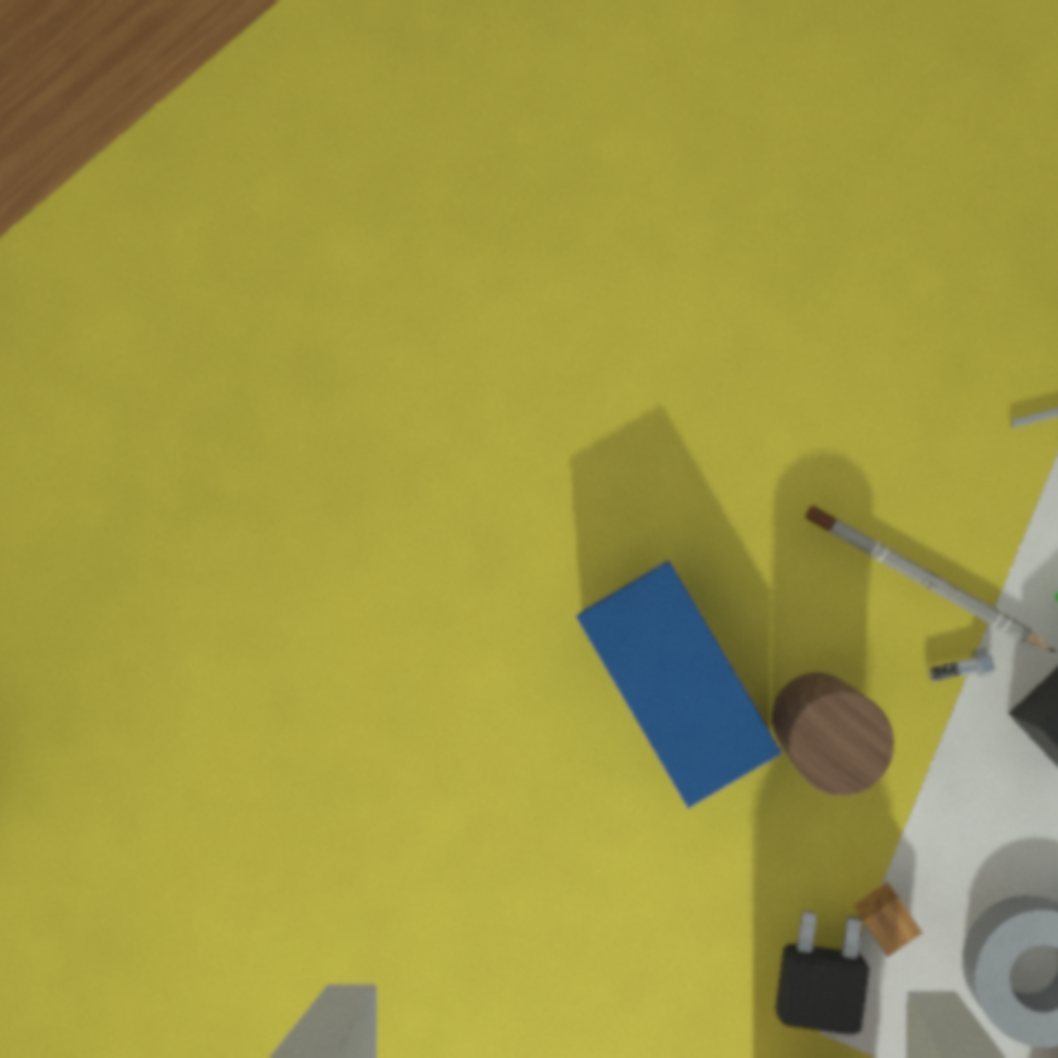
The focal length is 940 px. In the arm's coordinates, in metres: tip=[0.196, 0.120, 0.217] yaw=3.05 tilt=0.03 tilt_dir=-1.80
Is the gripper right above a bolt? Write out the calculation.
Bolt: at (964, 666)
Going straight down, the gripper lands at: (643, 705)
Offset right in the picture: about 0.155 m
Offset up in the picture: about 0.015 m
Picture right, in the arm's axes = (cos(yaw), sin(yaw)) = (cos(3.05), sin(3.05)) = (-0.996, 0.091)
Picture up, in the arm's axes = (-sin(yaw), cos(yaw)) = (-0.091, -0.996)
Move = offset right * picture right + offset up * picture up = 0.155 * (-0.996, 0.091) + 0.015 * (-0.091, -0.996) = (-0.156, -0.001) m
Target = tip + move = (0.196, 0.120) + (-0.156, -0.001) = (0.040, 0.119) m
Distance to move = sqrt((-0.156)^2 + (-0.001)^2) = 0.156 m
Lined up (within 0.02 m)? 0.156 >= 0.02, so no
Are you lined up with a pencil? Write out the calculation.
Pencil: at (924, 576)
Going straight down, the gripper lands at: (643, 705)
Offset right in the picture: about 0.137 m
Offset up in the picture: about 0.059 m
Picture right, in the arm's axes = (cos(yaw), sin(yaw)) = (cos(3.05), sin(3.05)) = (-0.996, 0.091)
Picture up, in the arm's axes = (-sin(yaw), cos(yaw)) = (-0.091, -0.996)
Move = offset right * picture right + offset up * picture up = 0.137 * (-0.996, 0.091) + 0.059 * (-0.091, -0.996) = (-0.142, -0.046) m
Target = tip + move = (0.196, 0.120) + (-0.142, -0.046) = (0.054, 0.074) m
Distance to move = sqrt((-0.142)^2 + (-0.046)^2) = 0.149 m
Lined up (within 0.02 m)? 0.149 >= 0.02, so no
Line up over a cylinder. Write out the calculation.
Cylinder: at (832, 735)
Going straight down, the gripper lands at: (643, 705)
Offset right in the picture: about 0.081 m
Offset up in the picture: about -0.009 m
Picture right, in the arm's axes = (cos(yaw), sin(yaw)) = (cos(3.05), sin(3.05)) = (-0.996, 0.091)
Picture up, in the arm's axes = (-sin(yaw), cos(yaw)) = (-0.091, -0.996)
Move = offset right * picture right + offset up * picture up = 0.081 * (-0.996, 0.091) + (-0.009) * (-0.091, -0.996) = (-0.080, 0.016) m
Target = tip + move = (0.196, 0.120) + (-0.080, 0.016) = (0.116, 0.136) m
Distance to move = sqrt((-0.080)^2 + 0.016^2) = 0.082 m
Lined up already (within 0.02 m)? 0.082 >= 0.02, so no
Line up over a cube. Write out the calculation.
Cube: at (887, 920)
Going straight down, the gripper lands at: (643, 705)
Offset right in the picture: about 0.116 m
Offset up in the picture: about -0.104 m
Picture right, in the arm's axes = (cos(yaw), sin(yaw)) = (cos(3.05), sin(3.05)) = (-0.996, 0.091)
Picture up, in the arm's axes = (-sin(yaw), cos(yaw)) = (-0.091, -0.996)
Move = offset right * picture right + offset up * picture up = 0.116 * (-0.996, 0.091) + (-0.104) * (-0.091, -0.996) = (-0.106, 0.114) m
Target = tip + move = (0.196, 0.120) + (-0.106, 0.114) = (0.090, 0.234) m
Distance to move = sqrt((-0.106)^2 + 0.114^2) = 0.156 m
Lined up already (within 0.02 m)? 0.156 >= 0.02, so no
